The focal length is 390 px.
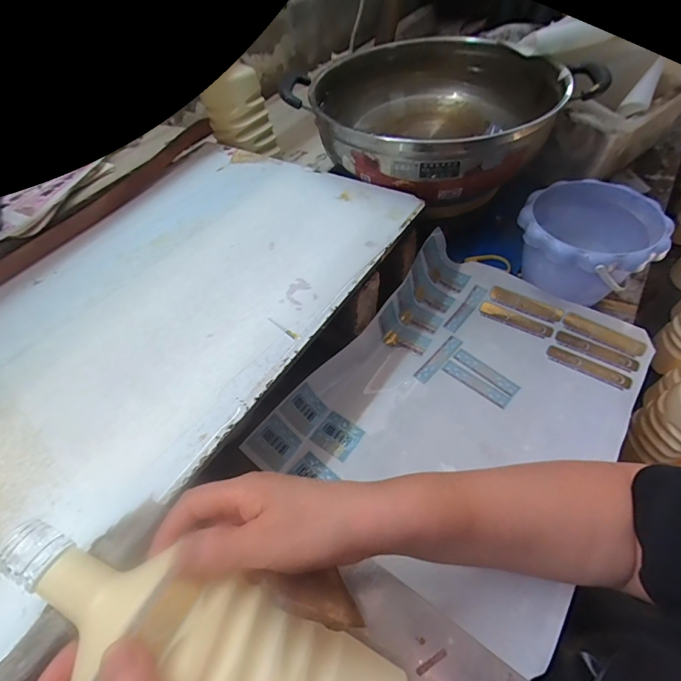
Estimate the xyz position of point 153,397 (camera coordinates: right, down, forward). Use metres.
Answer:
(-0.166, 0.050, 0.350)

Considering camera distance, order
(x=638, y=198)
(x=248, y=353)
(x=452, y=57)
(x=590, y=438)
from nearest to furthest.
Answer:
(x=248, y=353) < (x=590, y=438) < (x=638, y=198) < (x=452, y=57)

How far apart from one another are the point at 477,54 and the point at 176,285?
0.552 m

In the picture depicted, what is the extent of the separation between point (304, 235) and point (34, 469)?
0.337 meters

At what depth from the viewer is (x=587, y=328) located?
494 millimetres

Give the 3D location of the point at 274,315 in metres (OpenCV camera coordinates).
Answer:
(-0.065, -0.025, 0.386)

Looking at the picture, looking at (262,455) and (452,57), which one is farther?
(452,57)

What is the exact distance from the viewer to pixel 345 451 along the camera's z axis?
429 mm

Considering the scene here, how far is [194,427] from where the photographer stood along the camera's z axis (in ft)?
1.069

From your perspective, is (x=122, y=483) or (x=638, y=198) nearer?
(x=122, y=483)

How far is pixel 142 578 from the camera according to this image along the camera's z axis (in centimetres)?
24.2

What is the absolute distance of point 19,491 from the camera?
312mm

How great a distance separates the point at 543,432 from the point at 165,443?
377 mm

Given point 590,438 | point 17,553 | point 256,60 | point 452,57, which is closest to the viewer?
point 17,553

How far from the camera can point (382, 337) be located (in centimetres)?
50.9

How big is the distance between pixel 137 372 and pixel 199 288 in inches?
4.29

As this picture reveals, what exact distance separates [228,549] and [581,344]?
458mm

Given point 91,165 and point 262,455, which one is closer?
point 262,455

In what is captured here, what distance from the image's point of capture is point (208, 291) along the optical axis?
1.374 ft

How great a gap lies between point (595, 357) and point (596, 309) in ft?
0.205

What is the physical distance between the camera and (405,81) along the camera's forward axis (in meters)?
0.633

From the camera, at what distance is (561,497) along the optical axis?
0.278m

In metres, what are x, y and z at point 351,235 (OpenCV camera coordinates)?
(0.012, -0.119, 0.444)
